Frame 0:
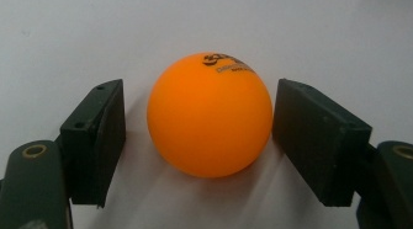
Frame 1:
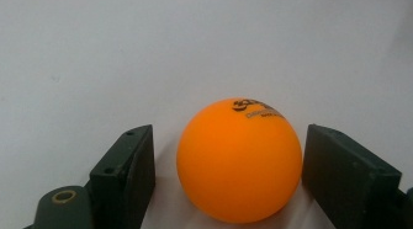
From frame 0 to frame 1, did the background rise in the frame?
no
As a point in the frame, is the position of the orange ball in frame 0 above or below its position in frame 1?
above
